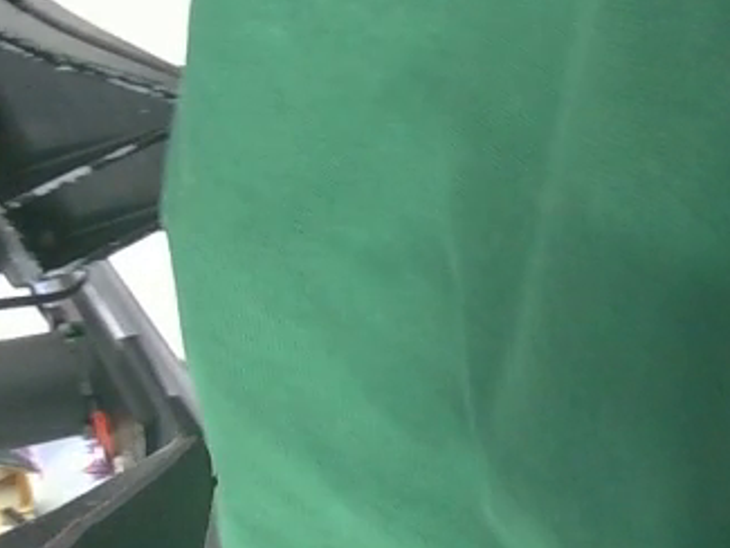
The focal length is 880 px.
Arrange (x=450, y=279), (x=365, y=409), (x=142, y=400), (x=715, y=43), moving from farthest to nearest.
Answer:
(x=142, y=400) > (x=365, y=409) > (x=450, y=279) > (x=715, y=43)

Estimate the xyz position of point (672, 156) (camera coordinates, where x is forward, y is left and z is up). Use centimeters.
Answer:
(10.3, -3.7, 1.4)

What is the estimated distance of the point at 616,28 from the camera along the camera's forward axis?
0.11 meters

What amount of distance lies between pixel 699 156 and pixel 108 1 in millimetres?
348

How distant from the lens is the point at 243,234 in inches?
7.24

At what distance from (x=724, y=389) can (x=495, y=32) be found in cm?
6.3

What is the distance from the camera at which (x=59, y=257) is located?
25.2 cm

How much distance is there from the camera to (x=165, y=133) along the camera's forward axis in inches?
9.68

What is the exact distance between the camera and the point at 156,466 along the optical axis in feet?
0.42

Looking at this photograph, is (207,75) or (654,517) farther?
(207,75)

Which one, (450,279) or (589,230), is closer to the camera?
(589,230)

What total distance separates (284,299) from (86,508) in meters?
0.07

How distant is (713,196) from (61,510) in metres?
0.09

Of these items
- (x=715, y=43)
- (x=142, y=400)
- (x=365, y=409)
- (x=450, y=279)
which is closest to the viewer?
(x=715, y=43)

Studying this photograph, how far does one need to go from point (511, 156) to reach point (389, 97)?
2.7 centimetres

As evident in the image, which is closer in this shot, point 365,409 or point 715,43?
point 715,43

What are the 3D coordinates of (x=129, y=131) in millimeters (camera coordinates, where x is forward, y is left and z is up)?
(243, 61, 37)

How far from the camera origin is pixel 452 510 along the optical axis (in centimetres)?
15.9

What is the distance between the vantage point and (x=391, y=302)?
0.525ft

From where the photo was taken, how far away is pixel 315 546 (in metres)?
0.20

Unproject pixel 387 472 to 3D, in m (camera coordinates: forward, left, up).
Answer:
(0.170, -0.005, -0.039)

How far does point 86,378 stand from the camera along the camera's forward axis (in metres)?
0.49
